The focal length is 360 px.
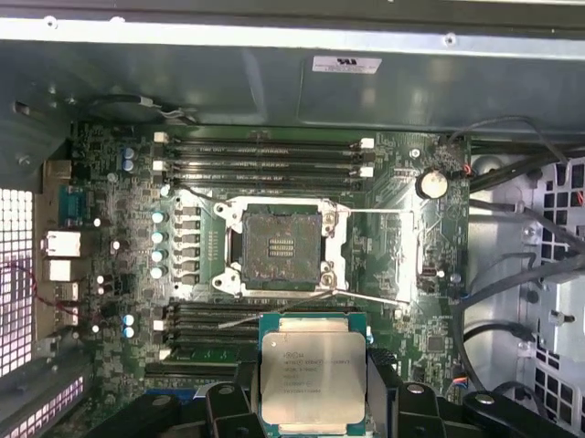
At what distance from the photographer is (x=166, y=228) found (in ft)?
0.904

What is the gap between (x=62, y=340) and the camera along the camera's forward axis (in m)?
0.263

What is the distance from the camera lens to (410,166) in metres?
0.278

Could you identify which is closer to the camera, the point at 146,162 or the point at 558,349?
the point at 558,349

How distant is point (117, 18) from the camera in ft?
0.406

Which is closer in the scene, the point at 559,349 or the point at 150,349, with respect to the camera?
the point at 559,349

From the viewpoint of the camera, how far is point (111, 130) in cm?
27.4

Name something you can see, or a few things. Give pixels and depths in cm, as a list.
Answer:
- cpu [312,370]: 14.4 cm
- motherboard [403,182]: 27.8 cm
- bare socket [280,247]: 27.5 cm

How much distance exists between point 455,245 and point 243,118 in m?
0.189

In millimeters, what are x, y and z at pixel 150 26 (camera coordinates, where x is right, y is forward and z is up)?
(-49, 124, 68)

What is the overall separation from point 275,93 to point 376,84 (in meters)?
0.057

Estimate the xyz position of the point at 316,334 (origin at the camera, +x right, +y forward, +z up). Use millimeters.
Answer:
(10, 145, -45)

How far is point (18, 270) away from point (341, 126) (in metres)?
0.238

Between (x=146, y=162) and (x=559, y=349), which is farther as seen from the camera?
(x=146, y=162)

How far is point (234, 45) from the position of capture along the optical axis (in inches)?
4.95

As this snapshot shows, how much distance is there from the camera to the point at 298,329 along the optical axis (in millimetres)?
147

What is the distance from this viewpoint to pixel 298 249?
275mm

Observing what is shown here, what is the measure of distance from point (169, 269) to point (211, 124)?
0.116 metres
